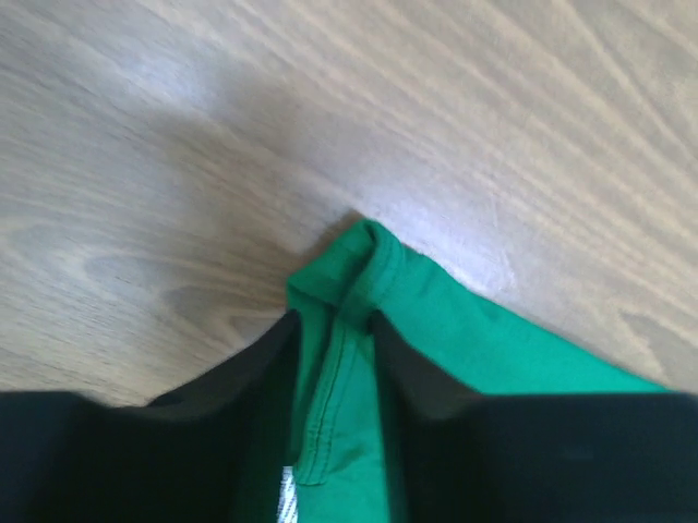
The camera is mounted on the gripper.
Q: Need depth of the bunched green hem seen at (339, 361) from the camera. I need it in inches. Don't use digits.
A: seven inches
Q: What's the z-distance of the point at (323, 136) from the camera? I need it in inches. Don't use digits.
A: six inches
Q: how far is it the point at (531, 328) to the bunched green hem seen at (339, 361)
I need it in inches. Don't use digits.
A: four inches
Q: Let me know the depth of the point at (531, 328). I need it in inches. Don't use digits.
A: eight inches
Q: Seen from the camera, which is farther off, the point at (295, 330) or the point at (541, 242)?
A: the point at (541, 242)
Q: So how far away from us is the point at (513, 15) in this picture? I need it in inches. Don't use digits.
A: six inches
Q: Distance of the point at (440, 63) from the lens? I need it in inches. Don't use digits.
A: six inches
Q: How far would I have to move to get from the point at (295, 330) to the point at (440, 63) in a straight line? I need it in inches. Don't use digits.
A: four inches
